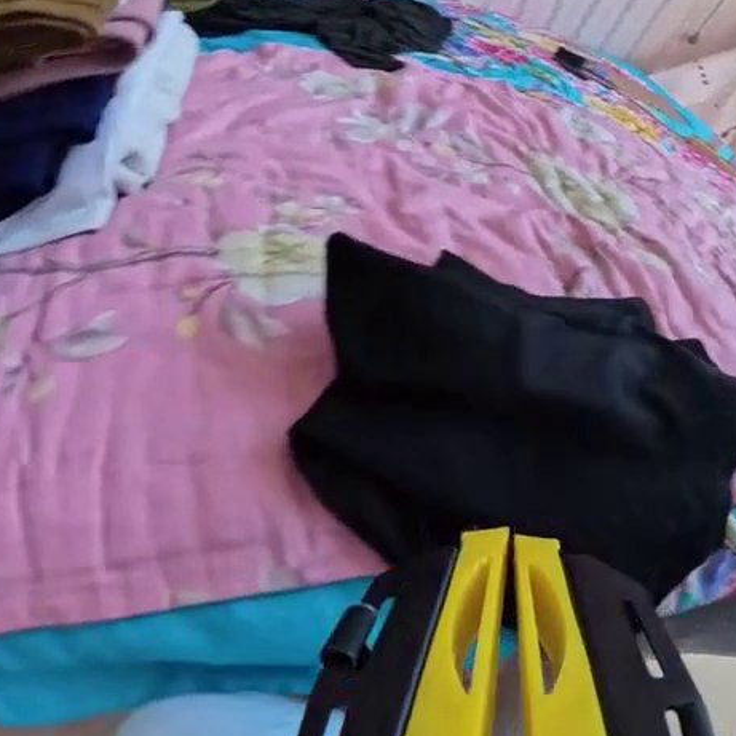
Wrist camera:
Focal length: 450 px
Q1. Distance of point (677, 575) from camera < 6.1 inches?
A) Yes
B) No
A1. B

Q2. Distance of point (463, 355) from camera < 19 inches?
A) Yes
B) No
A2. A

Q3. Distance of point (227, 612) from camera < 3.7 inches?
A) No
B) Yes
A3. A

